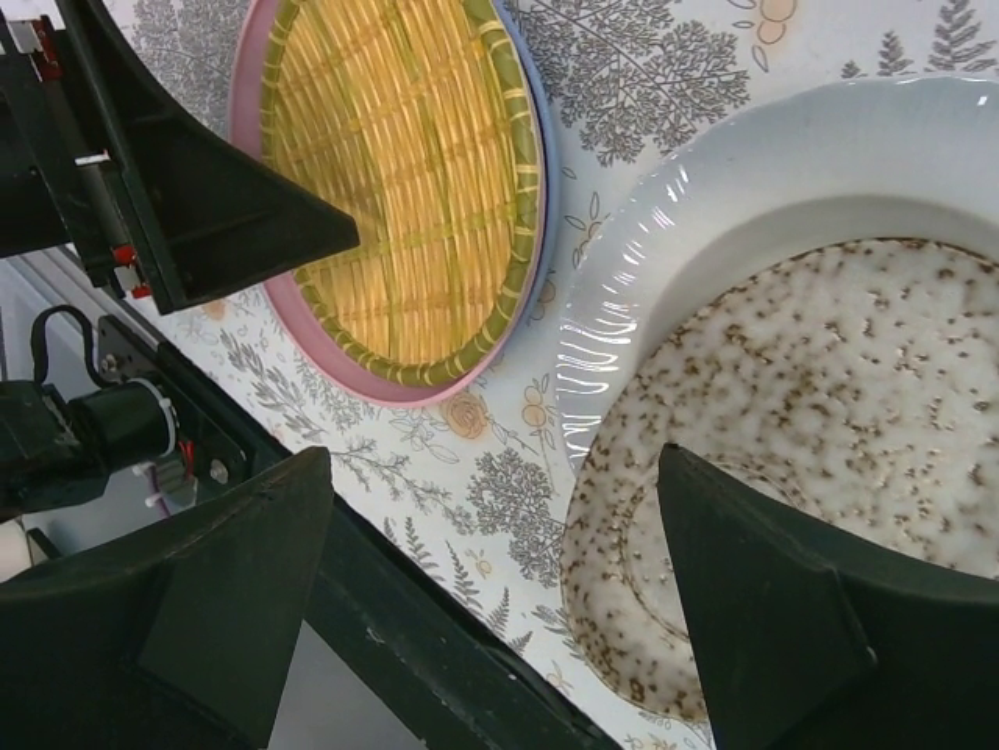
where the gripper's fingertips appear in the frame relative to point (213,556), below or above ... Above.
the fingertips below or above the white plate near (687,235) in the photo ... Below.
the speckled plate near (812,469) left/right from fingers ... Right: 9.9 cm.
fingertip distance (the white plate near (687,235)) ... 9.8 cm.
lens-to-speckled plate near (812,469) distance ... 19.1 cm.
